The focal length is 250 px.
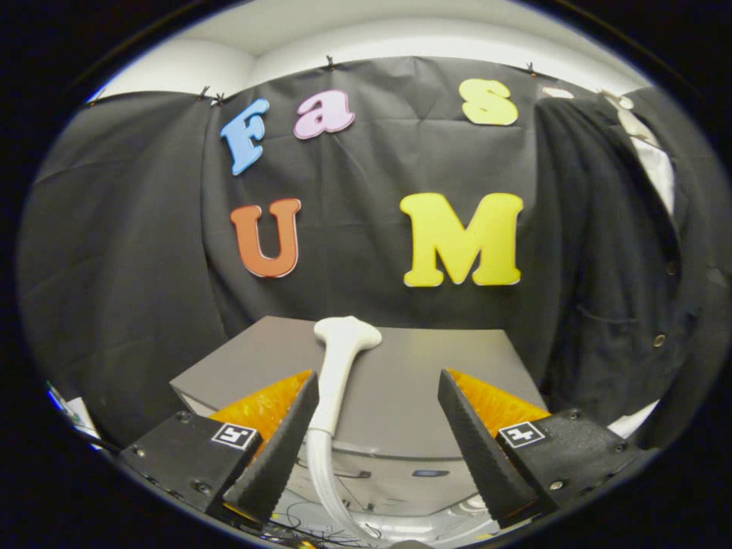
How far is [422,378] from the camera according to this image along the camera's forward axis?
0.314 metres

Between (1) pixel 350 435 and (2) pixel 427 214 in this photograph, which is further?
(2) pixel 427 214

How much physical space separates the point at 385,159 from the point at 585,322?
66.6 cm

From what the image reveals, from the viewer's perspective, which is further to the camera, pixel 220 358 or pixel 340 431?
pixel 220 358

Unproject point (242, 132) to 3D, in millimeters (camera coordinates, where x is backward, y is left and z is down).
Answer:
(-655, 462, -591)

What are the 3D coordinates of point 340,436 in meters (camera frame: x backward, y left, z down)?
(-0.209, 0.032, 0.200)

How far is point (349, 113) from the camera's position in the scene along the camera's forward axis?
599 millimetres

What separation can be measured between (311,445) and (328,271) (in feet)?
2.023

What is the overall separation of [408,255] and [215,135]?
910 millimetres

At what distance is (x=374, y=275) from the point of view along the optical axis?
0.744m

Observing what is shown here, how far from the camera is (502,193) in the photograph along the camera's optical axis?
621 millimetres

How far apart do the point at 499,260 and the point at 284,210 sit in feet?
2.257

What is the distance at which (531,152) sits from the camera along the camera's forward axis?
0.553m

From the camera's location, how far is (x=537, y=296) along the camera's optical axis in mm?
296

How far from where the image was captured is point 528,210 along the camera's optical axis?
61.6 cm

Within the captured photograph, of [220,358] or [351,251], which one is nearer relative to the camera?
[220,358]

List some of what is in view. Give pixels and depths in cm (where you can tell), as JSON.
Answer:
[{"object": "white shirt", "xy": [654, 164]}, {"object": "white hose", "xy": [322, 489]}, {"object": "grey box", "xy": [414, 381], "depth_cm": 30.8}, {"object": "dark jacket", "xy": [612, 251]}]

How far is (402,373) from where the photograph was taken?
332 mm
